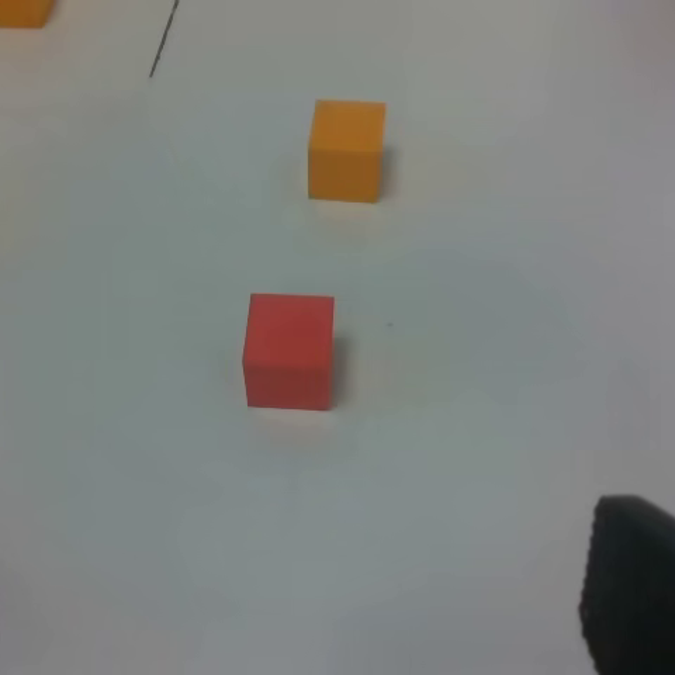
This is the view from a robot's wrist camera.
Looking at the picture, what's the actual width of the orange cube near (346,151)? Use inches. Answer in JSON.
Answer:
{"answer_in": 1.6}
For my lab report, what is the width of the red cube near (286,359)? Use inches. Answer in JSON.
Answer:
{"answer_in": 1.6}
